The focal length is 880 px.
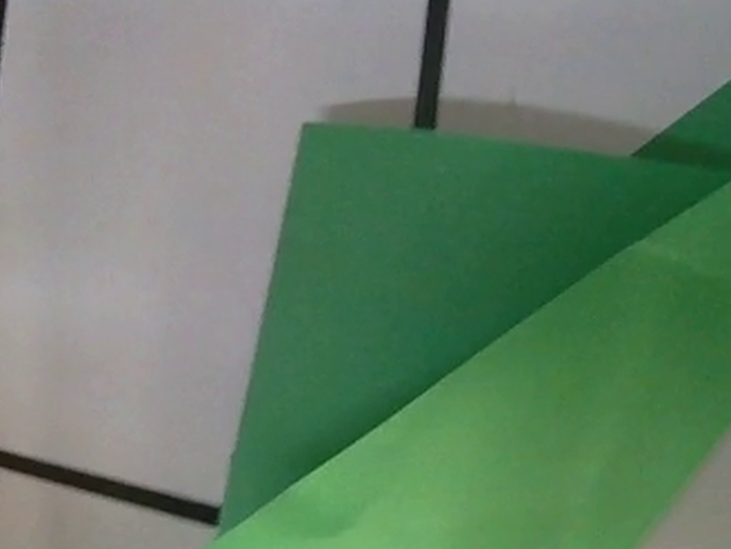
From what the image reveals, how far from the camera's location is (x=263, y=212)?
0.149m

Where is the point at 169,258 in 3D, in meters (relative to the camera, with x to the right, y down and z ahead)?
(-0.036, -0.003, 0.157)

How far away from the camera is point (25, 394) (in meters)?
0.169

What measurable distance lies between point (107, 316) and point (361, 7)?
7.2 centimetres

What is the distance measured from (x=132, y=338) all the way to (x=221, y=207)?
0.030m

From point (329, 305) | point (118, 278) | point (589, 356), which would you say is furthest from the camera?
point (118, 278)

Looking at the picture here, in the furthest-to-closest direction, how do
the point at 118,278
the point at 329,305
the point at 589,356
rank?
the point at 118,278
the point at 329,305
the point at 589,356

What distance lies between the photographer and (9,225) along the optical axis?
0.577 feet

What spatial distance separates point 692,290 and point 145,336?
0.092m

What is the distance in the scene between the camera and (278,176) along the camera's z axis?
0.489ft

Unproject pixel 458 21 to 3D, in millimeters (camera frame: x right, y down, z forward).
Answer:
(14, -38, 138)

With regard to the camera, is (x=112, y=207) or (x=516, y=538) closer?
(x=516, y=538)

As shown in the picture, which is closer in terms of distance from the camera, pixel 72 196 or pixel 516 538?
pixel 516 538

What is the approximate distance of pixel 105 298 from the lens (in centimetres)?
16.3

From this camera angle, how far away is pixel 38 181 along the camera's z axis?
174 mm

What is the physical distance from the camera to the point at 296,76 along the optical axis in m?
0.149

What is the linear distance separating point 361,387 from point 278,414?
0.051ft

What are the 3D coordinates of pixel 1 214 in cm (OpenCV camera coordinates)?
(-7.6, -1.3, 17.8)

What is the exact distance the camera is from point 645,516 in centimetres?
11.9

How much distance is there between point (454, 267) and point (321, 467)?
0.036 meters

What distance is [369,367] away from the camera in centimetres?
13.6

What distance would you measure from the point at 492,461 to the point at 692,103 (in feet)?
0.179

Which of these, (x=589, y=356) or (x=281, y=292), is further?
(x=281, y=292)
